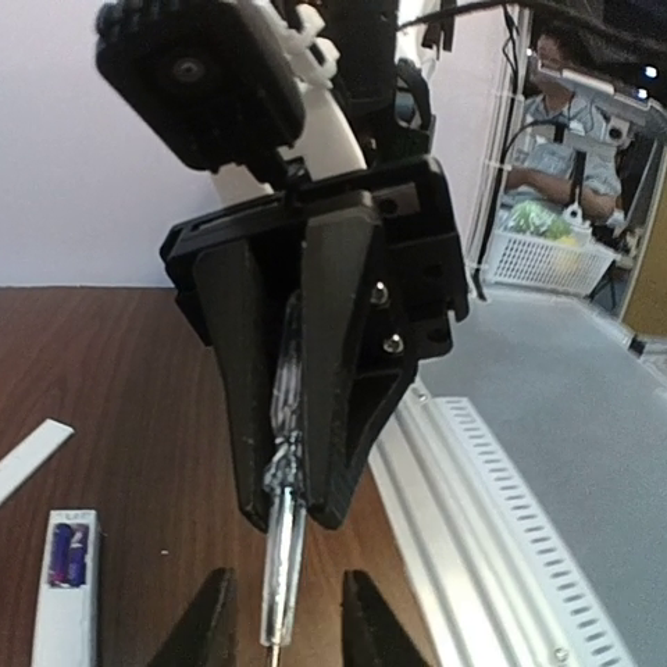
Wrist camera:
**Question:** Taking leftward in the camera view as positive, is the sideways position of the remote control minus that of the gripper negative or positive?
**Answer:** positive

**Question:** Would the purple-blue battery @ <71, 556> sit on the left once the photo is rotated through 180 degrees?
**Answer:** no

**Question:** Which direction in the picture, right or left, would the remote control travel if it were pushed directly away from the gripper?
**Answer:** left

